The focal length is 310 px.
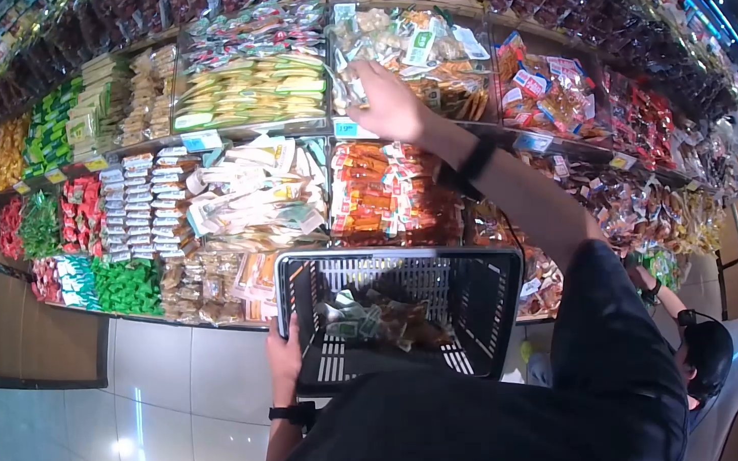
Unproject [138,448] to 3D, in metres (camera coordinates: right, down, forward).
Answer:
(-3.484, 3.273, 2.866)

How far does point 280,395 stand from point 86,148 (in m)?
0.657

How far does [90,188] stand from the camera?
63.6 centimetres

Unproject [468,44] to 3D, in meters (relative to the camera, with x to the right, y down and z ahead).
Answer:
(0.185, -0.340, 0.473)

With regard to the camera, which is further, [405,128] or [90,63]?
[90,63]

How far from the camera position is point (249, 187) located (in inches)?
24.28

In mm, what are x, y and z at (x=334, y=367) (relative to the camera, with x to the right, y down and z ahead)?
(-78, 323, 686)

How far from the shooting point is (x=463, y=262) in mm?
816

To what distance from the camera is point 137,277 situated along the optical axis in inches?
29.86

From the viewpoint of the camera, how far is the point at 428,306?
84.0cm

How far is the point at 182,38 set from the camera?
454 millimetres

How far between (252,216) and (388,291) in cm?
40.8

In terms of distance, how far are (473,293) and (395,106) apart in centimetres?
57.5

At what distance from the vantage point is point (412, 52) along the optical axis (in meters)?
0.471

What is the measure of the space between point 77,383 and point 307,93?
205.9cm

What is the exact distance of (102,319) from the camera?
1.256 m

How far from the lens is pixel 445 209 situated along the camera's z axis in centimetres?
65.9

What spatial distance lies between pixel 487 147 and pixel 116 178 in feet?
3.033

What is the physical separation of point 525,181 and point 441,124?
11.7 cm
